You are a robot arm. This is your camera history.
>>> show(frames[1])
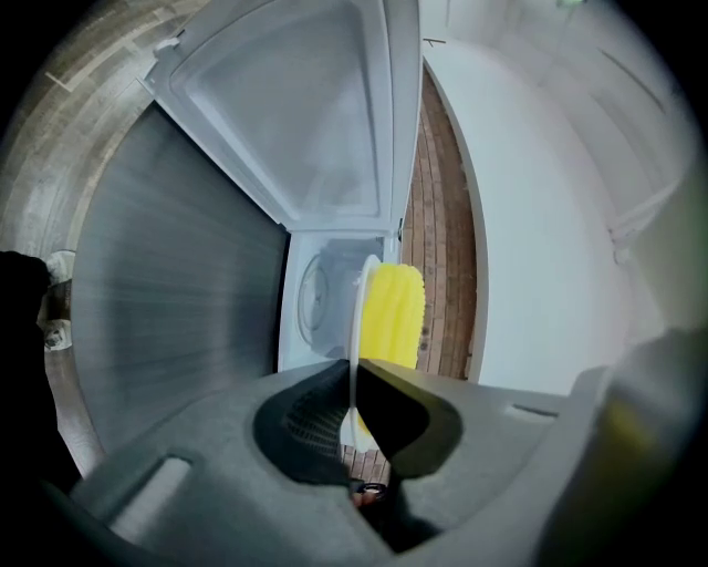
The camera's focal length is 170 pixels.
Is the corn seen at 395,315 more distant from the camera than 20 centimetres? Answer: no
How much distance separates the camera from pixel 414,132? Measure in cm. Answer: 12.1 centimetres
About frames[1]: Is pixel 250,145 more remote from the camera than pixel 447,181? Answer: no
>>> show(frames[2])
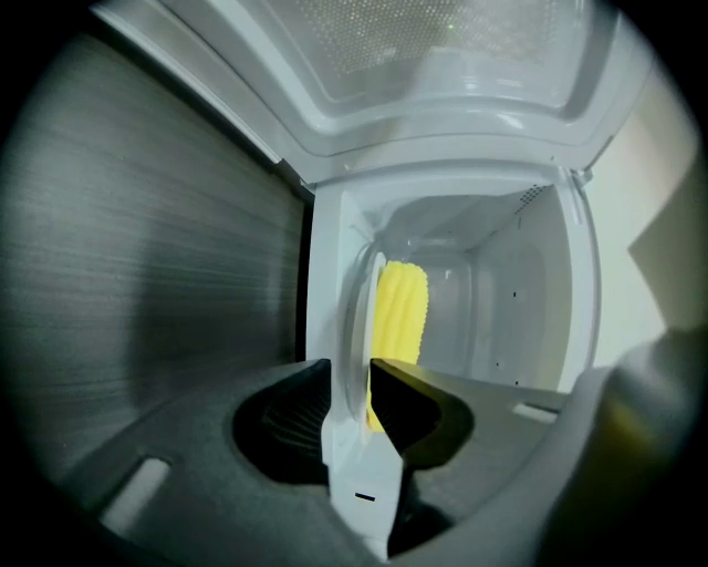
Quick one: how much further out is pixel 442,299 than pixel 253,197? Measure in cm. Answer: 21.2 centimetres
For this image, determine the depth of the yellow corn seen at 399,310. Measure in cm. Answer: 12.2 centimetres
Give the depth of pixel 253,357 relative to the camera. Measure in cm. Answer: 10.8 centimetres
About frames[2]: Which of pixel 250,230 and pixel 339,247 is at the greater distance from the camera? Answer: pixel 339,247
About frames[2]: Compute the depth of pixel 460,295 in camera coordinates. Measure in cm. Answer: 29.6 centimetres
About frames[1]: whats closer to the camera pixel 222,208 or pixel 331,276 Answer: pixel 222,208
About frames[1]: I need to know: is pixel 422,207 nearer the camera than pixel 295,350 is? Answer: no
